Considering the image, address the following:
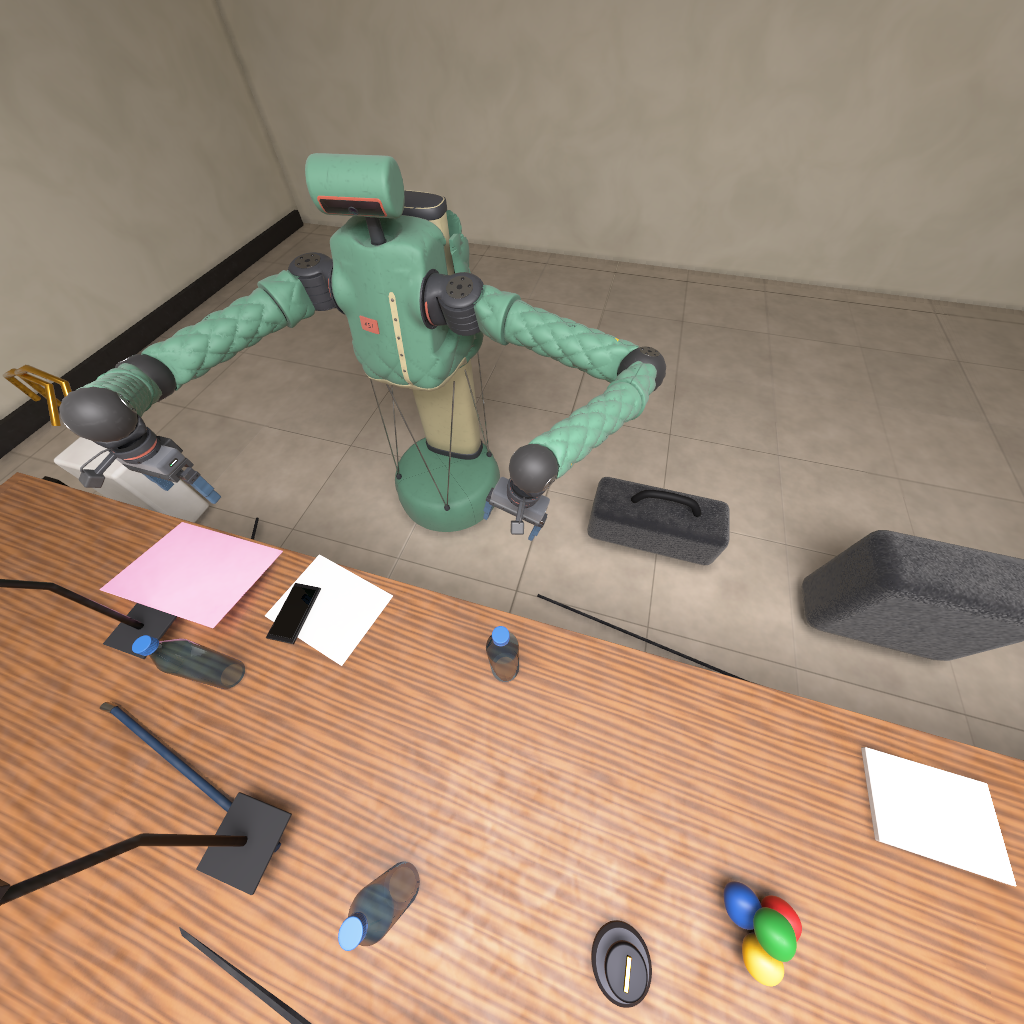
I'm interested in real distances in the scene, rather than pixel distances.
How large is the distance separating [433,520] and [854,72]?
3.572 m

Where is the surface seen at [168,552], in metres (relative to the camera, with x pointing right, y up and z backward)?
(-0.953, -0.112, -1.105)

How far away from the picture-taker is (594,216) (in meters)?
3.290

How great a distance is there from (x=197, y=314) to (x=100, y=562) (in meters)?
2.984

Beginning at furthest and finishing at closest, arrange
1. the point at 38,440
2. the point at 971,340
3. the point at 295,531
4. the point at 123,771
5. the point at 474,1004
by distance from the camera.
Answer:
the point at 971,340, the point at 38,440, the point at 295,531, the point at 123,771, the point at 474,1004

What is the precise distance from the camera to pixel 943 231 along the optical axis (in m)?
2.770

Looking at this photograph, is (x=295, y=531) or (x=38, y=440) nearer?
(x=295, y=531)

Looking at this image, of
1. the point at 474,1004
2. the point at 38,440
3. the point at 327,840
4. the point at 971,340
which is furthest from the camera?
the point at 971,340

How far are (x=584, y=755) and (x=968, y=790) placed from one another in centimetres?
75.4

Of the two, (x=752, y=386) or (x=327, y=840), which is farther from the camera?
(x=752, y=386)

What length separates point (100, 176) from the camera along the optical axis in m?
2.517

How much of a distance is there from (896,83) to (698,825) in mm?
3957

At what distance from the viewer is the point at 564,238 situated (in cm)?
348.6

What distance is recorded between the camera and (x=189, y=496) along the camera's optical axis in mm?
2005

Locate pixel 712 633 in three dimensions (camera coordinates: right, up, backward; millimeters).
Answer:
(866, -525, -1721)

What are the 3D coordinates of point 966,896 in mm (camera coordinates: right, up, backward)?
(818, -692, -717)

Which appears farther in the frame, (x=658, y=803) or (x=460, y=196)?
(x=460, y=196)

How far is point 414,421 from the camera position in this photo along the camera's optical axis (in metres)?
2.462

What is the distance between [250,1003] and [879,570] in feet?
6.356

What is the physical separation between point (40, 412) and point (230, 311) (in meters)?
2.571

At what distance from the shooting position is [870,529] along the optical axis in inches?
78.24

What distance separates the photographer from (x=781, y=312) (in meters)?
3.032

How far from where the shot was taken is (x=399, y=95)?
3.023 m
